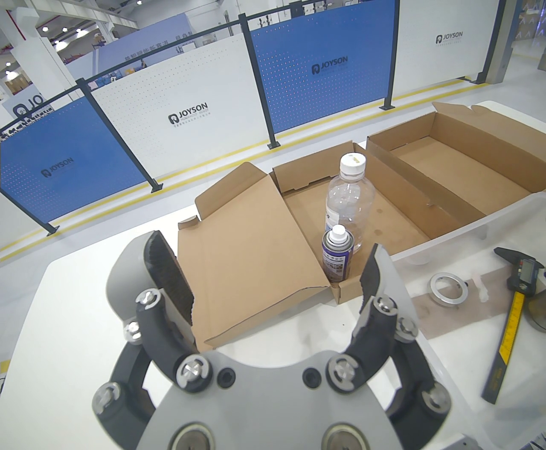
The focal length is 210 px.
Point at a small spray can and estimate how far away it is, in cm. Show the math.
Pixel: (336, 255)
Opposite edges: (322, 251), (352, 256)
Size in the image = √((352 − 322)² + (256 − 251)²) = 30 px
Real size ≈ 4.2 cm
Distance = focal length × real size / size in the image = 210 × 4.2 / 30 = 29.4 cm
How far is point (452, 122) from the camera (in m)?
0.464
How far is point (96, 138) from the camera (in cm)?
191.0
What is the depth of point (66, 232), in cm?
236.3
